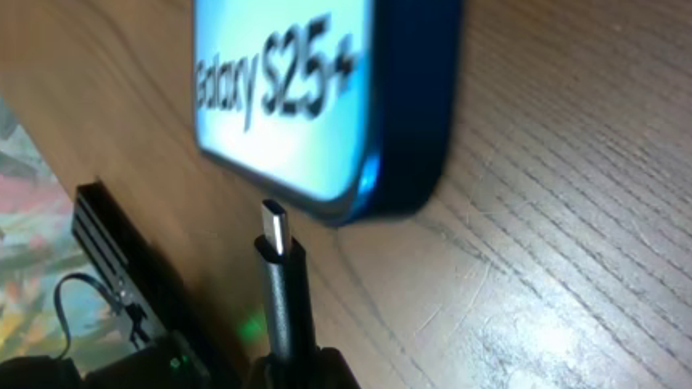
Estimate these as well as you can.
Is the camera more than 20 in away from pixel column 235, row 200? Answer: No
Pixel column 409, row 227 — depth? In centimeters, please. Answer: Maybe 25.0 cm.
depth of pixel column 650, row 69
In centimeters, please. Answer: Its depth is about 17.9 cm.
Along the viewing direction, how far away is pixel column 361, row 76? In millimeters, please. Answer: Looks like 41 mm.
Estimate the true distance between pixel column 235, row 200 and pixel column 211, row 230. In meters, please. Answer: Close to 0.040 m.
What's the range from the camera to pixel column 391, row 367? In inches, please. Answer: Estimated at 10.8 in.
